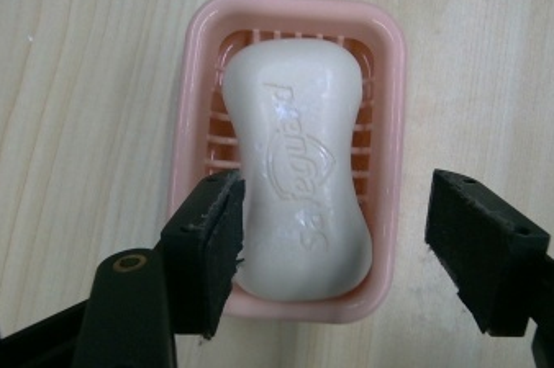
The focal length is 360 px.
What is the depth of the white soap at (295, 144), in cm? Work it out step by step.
Real size ≈ 9.0 cm
Edge pixels: (289, 40), (305, 301)
Size in pixels = √((305 - 289)² + (301 - 40)²) = 261 px
Distance = focal length · real size / size in pixels = 360 · 9.0 / 261 = 12.4 cm
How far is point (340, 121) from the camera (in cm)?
11.9
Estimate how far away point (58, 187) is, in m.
0.160
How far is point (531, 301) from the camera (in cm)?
7.1
